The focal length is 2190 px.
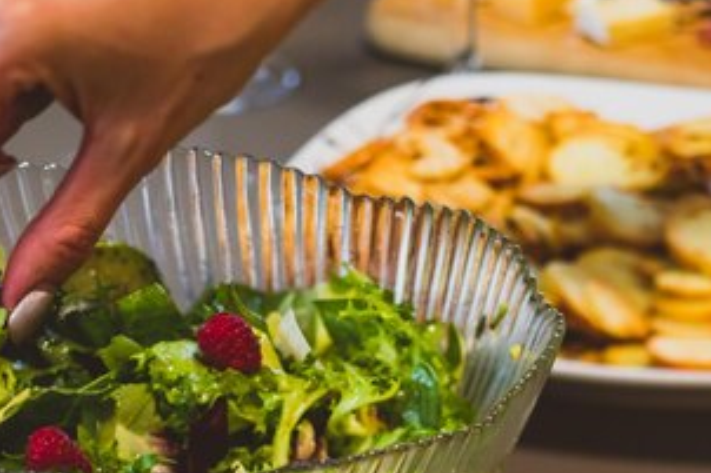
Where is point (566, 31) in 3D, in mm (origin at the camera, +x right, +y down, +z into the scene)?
(141, -137, 1477)

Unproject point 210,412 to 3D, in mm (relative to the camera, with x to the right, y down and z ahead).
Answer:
(-53, 64, 798)

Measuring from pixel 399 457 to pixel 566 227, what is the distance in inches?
15.5

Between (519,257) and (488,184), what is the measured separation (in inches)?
10.3

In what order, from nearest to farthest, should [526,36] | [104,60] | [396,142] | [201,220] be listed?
[104,60] → [201,220] → [396,142] → [526,36]

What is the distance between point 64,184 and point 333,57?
69 cm

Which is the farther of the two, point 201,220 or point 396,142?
point 396,142

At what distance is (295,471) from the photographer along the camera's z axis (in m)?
0.74

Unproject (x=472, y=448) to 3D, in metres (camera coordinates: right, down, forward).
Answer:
(0.04, 0.08, 0.79)

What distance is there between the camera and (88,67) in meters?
0.75

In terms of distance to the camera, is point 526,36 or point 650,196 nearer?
point 650,196

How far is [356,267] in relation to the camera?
0.98 metres

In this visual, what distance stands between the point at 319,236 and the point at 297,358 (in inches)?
5.0

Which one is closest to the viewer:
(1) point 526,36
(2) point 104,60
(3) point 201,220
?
(2) point 104,60

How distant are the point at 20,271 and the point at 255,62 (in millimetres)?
116

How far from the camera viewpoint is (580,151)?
3.91ft

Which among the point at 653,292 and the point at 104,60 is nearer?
the point at 104,60

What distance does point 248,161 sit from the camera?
3.28 ft

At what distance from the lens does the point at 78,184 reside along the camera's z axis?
787mm

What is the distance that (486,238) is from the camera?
93 centimetres

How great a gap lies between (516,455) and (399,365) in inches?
7.6

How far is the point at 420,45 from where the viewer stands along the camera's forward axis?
1.47 m

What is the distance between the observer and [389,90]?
1386 millimetres
